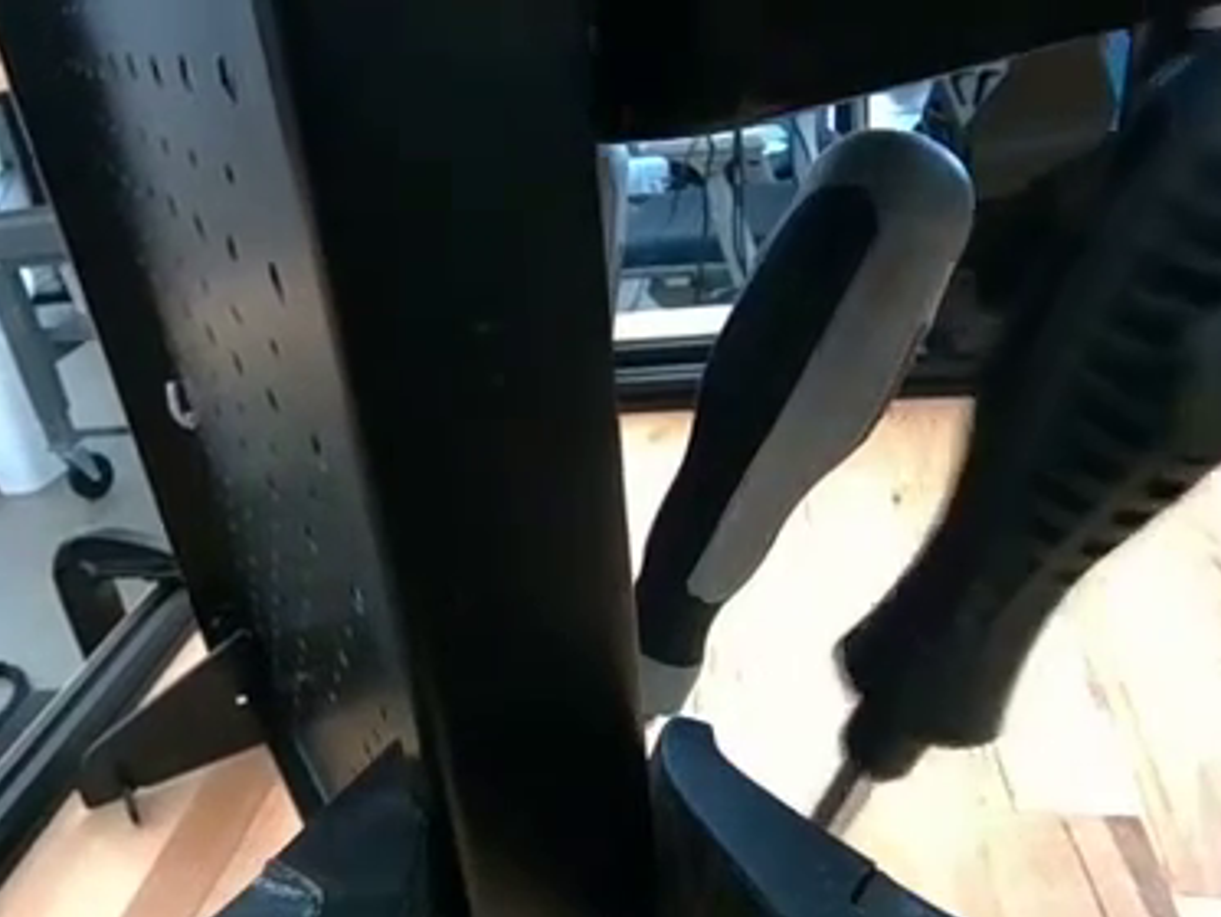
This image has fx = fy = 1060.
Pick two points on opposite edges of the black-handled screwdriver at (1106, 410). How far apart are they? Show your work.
Actual size: about 2.4 cm
Opposite edges: (1007, 334), (1196, 480)
Apparent size = sqrt((1196 - 1007)^2 + (480 - 334)^2) = 239 px
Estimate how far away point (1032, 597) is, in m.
0.12
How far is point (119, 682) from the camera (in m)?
0.43
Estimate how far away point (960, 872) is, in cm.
29.3
